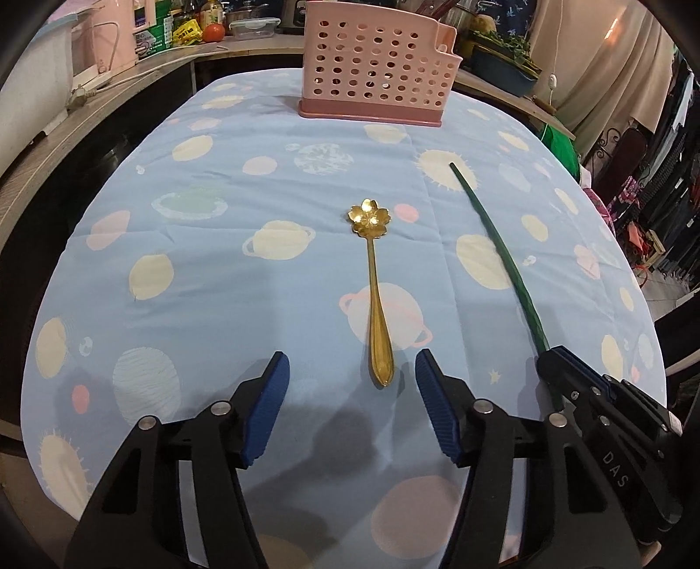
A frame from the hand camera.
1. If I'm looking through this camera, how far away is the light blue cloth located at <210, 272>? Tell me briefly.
It's about 14.6 centimeters away.
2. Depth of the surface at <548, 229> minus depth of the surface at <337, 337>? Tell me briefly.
Something like 8.1 centimeters.
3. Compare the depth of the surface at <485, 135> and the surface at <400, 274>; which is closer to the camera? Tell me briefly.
Looks like the surface at <400, 274>.
